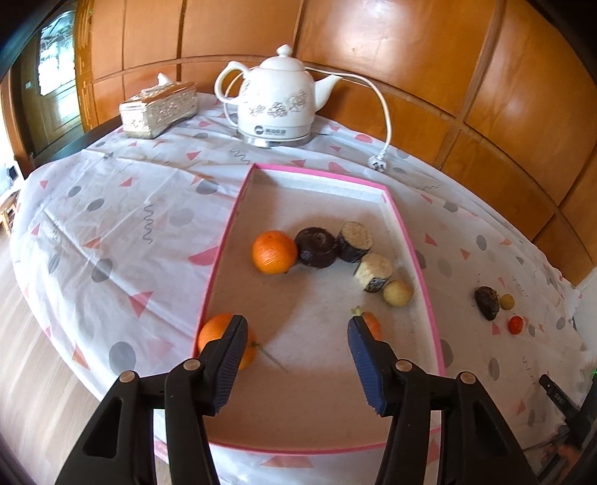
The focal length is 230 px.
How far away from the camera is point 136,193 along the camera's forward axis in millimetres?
255

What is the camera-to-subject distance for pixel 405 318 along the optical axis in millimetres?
200

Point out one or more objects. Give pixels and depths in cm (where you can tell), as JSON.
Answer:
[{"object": "window", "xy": [56, 63]}, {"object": "cloth", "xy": [112, 224], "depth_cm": 21.6}]

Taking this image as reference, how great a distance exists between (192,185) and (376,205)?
0.255 metres

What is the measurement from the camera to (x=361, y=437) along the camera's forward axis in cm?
12.9

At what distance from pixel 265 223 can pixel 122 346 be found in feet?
0.624

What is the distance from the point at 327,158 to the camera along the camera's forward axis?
33.7 cm

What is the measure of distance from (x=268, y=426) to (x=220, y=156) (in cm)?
36.1

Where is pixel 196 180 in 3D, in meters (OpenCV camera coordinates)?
(-0.138, -0.109, 0.281)

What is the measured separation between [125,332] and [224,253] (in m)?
0.115

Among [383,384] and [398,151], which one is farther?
[398,151]

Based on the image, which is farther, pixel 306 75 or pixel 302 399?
pixel 306 75

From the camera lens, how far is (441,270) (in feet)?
0.845

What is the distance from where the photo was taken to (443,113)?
1.096 ft

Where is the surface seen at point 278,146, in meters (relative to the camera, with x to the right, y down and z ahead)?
(-0.033, -0.206, 0.381)

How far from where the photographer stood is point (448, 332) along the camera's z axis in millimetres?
201

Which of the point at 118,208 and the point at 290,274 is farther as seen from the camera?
the point at 118,208

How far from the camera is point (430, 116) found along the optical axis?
0.349 metres
